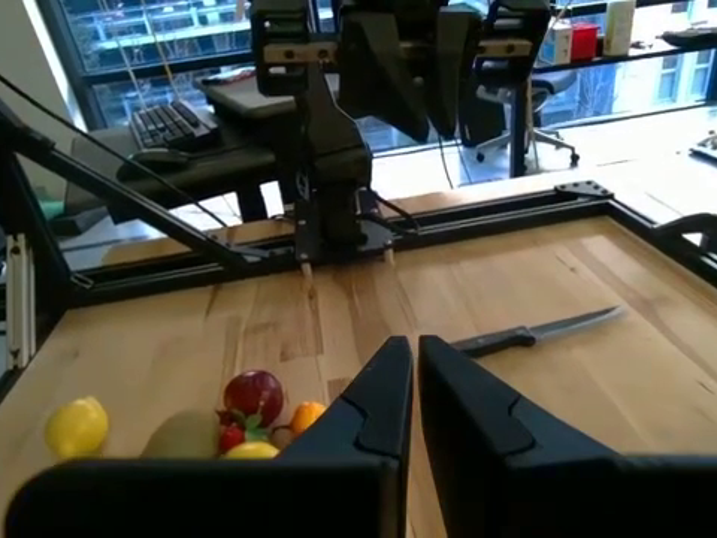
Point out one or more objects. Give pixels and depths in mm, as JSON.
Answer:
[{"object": "knife", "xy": [544, 329], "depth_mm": 454}]

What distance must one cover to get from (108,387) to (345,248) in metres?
0.30

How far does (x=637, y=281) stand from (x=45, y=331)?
0.67 metres

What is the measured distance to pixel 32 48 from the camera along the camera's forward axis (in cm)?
277.5

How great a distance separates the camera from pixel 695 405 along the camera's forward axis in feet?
1.18

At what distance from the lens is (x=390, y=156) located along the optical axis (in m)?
3.58

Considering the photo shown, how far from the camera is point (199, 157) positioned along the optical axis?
2.903 ft

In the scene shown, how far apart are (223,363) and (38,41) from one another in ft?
10.34

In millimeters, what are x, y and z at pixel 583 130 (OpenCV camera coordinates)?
(1638, -1007, 3456)

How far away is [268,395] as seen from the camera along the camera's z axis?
0.38 meters

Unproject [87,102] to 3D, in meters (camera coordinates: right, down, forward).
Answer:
(-1.757, -1.081, 3.166)

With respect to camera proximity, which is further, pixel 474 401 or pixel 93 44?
pixel 93 44

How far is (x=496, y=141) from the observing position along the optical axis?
3.26m

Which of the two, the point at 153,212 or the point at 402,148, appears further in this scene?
the point at 402,148

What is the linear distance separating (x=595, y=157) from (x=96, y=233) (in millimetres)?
3187

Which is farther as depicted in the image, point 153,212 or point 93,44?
point 93,44

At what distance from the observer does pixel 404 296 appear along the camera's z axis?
54.2 centimetres

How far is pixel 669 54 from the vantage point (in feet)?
6.67
